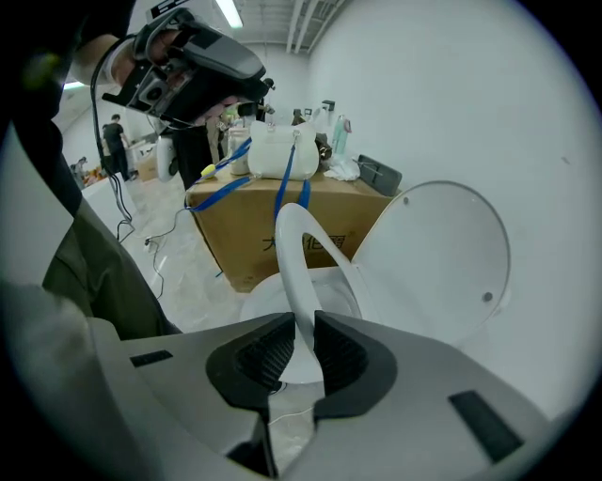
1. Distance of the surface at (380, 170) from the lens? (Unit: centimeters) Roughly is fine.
57 centimeters
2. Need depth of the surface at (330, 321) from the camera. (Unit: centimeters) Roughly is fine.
9 centimeters
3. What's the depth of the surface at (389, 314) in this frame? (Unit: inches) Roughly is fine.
14 inches
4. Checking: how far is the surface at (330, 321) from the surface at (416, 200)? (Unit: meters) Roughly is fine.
0.37 meters
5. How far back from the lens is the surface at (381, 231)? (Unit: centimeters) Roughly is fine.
42 centimeters
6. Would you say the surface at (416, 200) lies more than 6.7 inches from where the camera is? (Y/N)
Y
